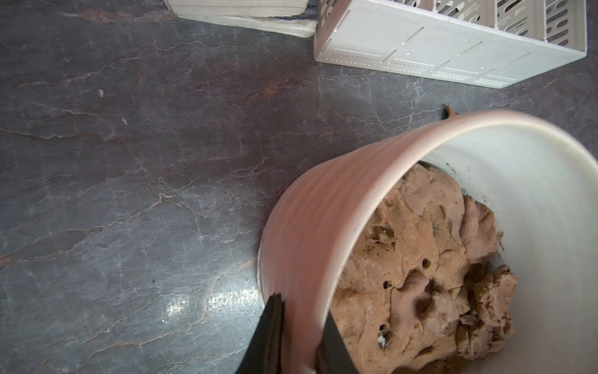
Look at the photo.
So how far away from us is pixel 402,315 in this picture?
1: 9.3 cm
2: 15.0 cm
2
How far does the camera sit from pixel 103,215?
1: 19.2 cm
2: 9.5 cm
1
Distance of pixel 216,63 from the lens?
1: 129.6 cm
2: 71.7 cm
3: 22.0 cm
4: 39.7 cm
3
